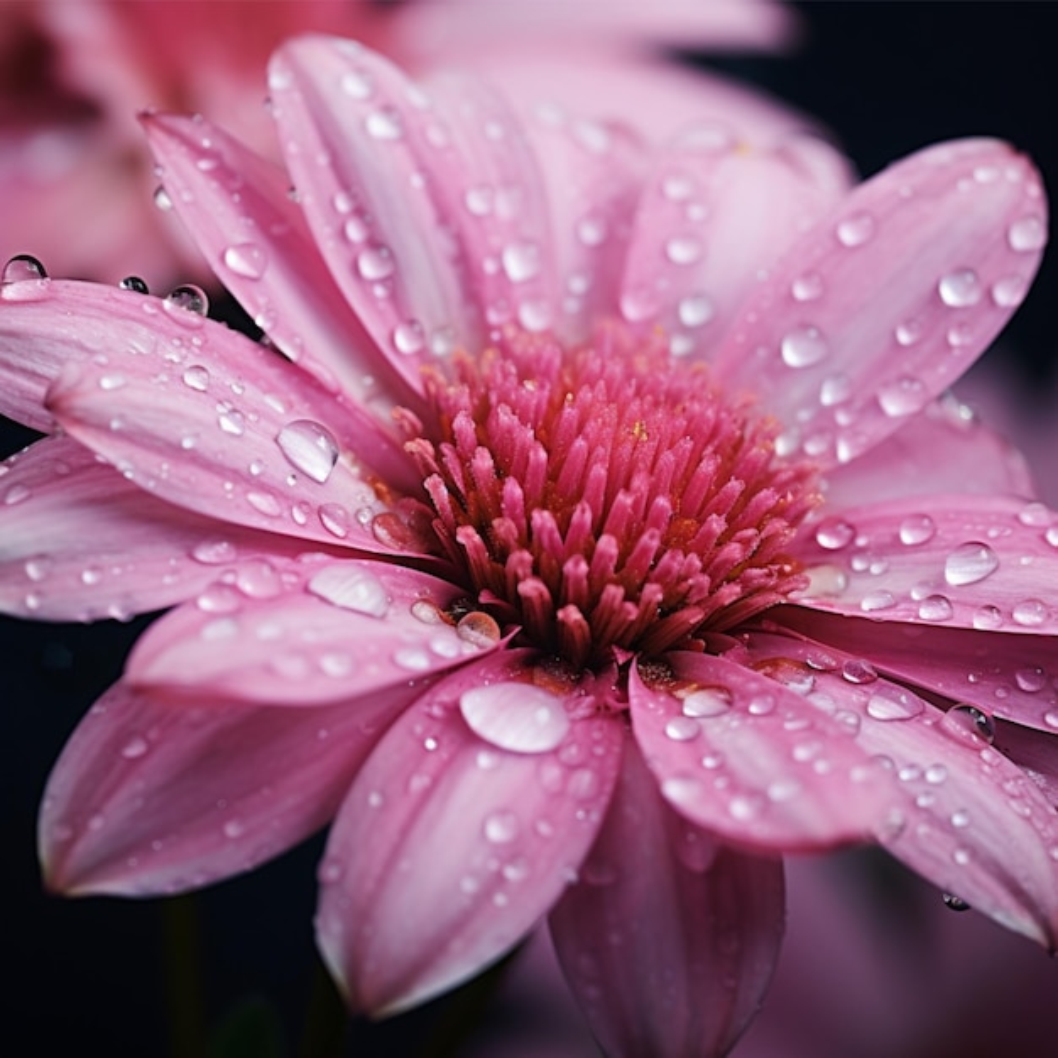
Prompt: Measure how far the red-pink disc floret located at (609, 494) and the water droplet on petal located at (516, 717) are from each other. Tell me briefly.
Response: Straight line: 0.021 m.

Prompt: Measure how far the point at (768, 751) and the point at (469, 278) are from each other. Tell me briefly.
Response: Straight line: 0.039 m.

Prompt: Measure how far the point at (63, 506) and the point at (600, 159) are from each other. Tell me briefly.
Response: Straight line: 0.050 m.

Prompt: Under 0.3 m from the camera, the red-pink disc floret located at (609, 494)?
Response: Yes.

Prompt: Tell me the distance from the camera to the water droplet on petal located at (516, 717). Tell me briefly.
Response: 0.102 m from the camera.

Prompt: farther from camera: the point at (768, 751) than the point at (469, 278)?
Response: No.

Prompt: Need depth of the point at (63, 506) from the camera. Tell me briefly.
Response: It's 0.104 m away.

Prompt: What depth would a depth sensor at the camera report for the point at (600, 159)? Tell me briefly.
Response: About 0.140 m from the camera.

